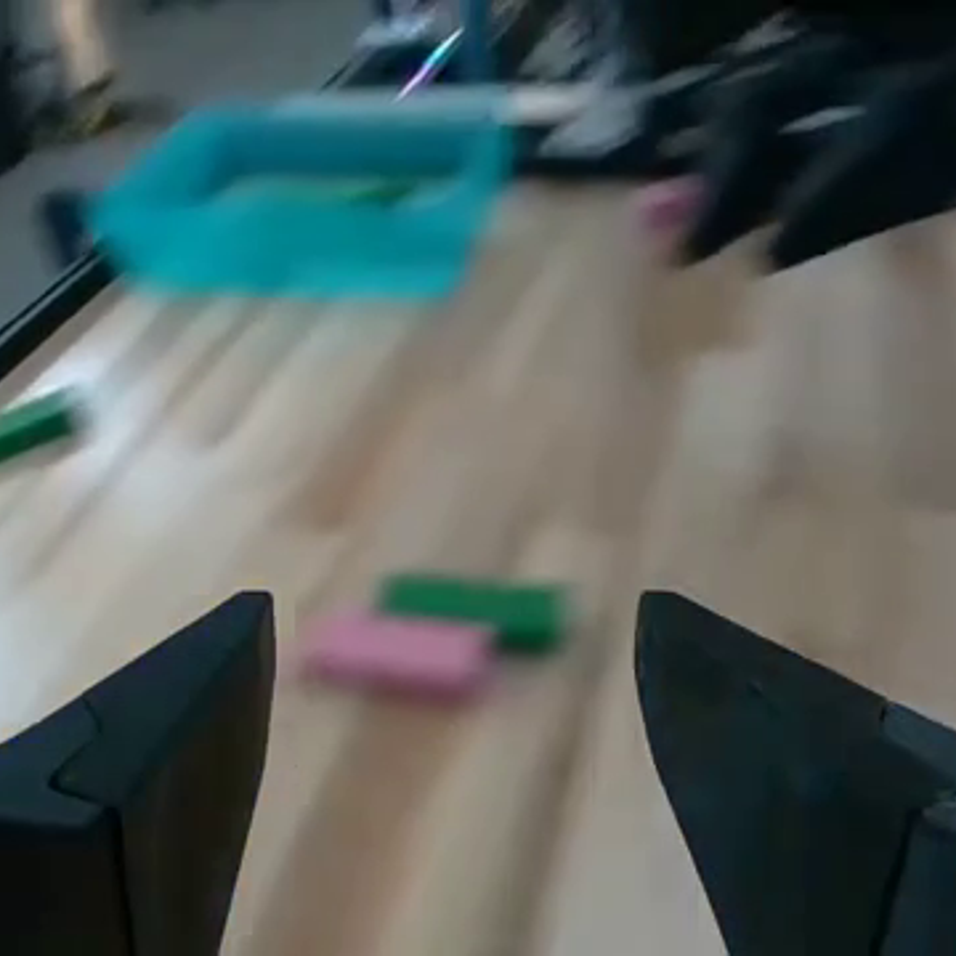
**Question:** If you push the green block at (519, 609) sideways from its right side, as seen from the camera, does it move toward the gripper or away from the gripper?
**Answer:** Toward the gripper

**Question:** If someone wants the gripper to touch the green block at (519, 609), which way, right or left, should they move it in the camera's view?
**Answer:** Right

